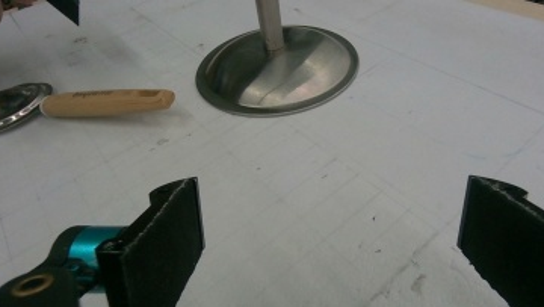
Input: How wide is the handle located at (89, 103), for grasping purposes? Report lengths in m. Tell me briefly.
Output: Close to 0.018 m.
